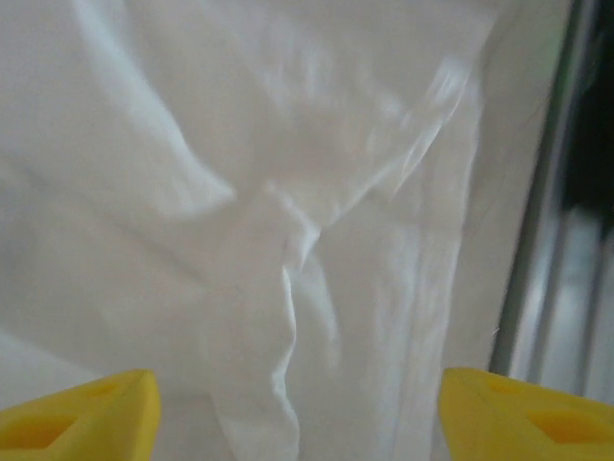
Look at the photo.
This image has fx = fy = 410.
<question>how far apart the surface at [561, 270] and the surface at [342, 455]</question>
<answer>15.6cm.</answer>
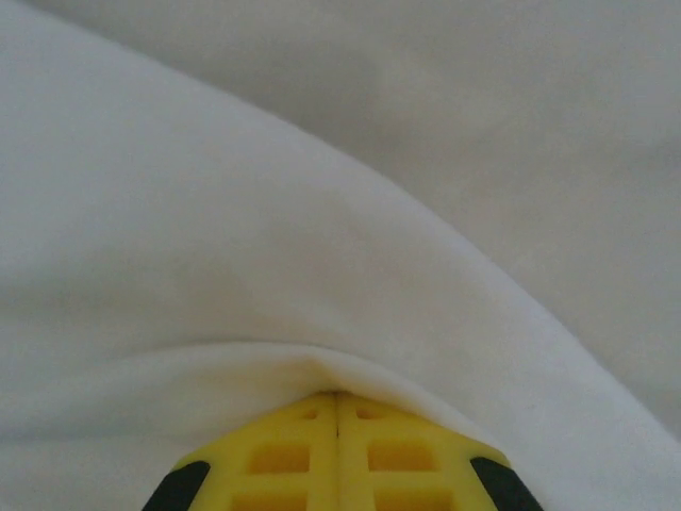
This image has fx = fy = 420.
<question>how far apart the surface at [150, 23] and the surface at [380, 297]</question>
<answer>6.1cm.</answer>
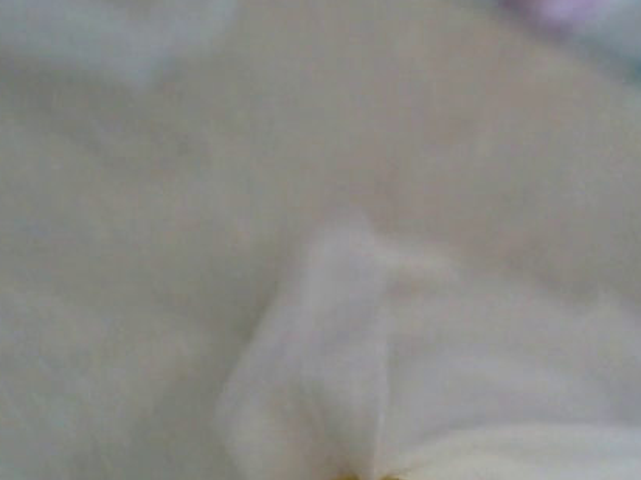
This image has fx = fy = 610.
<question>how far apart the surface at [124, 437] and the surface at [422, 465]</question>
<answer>19.0cm.</answer>
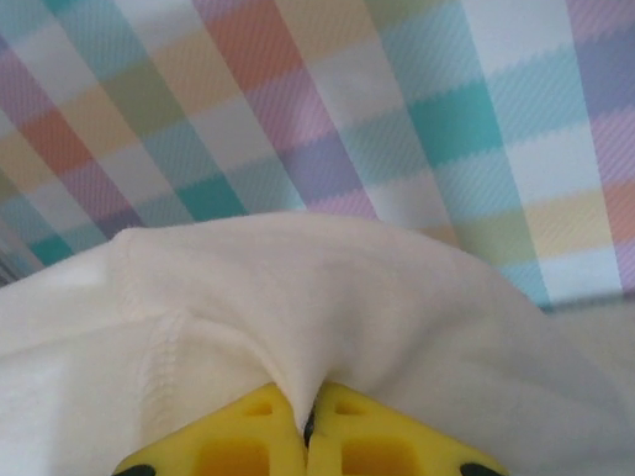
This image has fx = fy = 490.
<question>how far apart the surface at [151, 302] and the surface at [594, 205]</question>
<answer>60.1cm.</answer>
